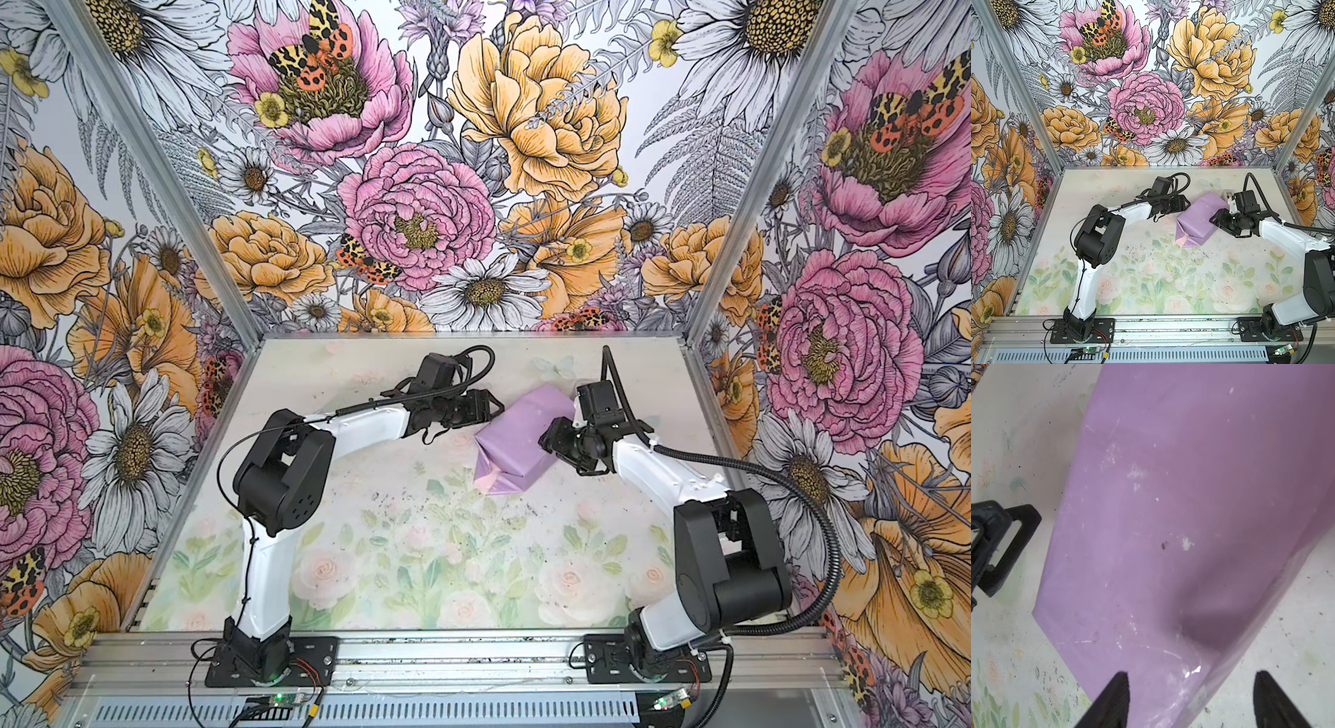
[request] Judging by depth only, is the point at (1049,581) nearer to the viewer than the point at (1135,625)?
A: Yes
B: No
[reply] B
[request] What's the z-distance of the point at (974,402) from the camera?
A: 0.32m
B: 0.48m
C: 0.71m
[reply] B
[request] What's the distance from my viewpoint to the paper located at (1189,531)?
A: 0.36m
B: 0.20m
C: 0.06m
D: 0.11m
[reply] D
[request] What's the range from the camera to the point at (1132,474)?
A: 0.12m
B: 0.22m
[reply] A
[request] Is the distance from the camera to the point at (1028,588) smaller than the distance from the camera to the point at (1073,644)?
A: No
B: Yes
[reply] A
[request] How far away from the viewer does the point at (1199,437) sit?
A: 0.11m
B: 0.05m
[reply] A
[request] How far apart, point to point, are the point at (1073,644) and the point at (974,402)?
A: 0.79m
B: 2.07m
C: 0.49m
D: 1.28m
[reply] C
